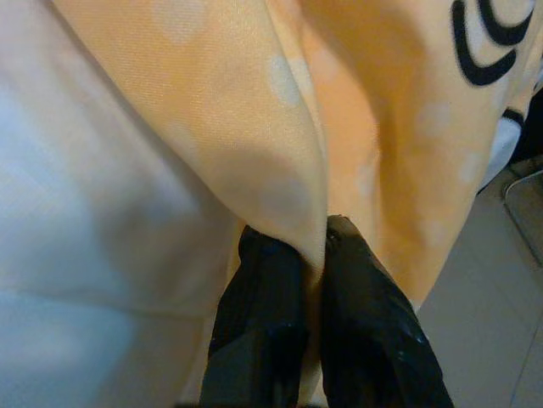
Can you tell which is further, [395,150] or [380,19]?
[395,150]

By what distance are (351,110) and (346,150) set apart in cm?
1.2

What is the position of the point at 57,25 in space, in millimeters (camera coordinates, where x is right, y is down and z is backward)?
(-46, -38, -73)

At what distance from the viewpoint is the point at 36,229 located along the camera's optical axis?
0.263 ft

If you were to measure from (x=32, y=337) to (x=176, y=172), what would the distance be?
53 mm

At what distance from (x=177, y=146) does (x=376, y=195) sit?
7.2cm

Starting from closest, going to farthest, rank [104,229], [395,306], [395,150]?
1. [395,306]
2. [104,229]
3. [395,150]

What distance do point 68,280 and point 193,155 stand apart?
0.159 feet

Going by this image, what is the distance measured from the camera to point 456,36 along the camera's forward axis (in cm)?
9.5

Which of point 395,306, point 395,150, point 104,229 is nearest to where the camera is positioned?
point 395,306

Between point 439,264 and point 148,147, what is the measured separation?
0.350ft

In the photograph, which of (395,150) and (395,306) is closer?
(395,306)

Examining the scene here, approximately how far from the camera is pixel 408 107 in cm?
10.3

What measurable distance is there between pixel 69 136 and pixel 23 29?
2.4 centimetres

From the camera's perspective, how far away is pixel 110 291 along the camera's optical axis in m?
0.092

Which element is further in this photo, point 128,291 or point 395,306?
point 128,291

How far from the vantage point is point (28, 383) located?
0.274ft

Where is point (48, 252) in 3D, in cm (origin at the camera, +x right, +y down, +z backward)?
(-5.4, 1.2, -8.2)

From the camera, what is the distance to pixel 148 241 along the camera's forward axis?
9.2 cm

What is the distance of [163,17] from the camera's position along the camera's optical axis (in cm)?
6.0

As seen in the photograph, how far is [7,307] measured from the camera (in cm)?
8.1

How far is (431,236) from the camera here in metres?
0.119

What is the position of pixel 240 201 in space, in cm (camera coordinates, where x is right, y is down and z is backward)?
(-0.7, -0.1, -7.2)
